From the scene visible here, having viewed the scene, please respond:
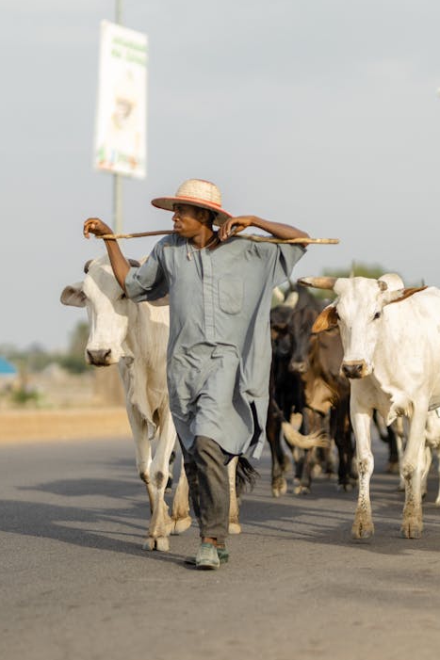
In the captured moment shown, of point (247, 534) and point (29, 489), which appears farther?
point (29, 489)

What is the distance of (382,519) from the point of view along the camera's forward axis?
1117 centimetres

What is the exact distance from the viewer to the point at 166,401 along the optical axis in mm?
9805

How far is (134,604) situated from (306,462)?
7.16m

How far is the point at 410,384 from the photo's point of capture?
9993 millimetres

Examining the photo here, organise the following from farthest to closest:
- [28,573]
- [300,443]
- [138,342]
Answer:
[300,443] → [138,342] → [28,573]

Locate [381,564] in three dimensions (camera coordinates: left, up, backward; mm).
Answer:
(-980, -1427, -8265)

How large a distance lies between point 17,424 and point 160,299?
51.3 feet

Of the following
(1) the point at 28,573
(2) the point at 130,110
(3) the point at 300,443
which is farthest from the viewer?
(2) the point at 130,110

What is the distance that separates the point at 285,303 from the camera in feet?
51.8

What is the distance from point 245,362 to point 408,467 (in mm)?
2056

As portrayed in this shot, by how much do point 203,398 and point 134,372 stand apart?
5.27 feet

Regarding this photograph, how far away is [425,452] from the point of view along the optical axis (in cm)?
1330

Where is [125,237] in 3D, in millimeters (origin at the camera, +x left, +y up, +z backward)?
(632, 619, -9130)

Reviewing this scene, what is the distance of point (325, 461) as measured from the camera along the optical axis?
16177 millimetres

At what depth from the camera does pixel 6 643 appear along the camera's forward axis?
230 inches

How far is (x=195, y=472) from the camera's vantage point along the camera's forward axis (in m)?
8.37

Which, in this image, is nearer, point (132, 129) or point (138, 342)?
point (138, 342)

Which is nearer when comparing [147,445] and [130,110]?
[147,445]

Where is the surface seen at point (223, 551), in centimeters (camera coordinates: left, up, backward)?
(-2, -135, -831)

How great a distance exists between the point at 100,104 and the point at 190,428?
18448 millimetres

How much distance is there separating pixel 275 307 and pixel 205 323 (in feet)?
24.3

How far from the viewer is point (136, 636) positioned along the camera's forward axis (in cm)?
589
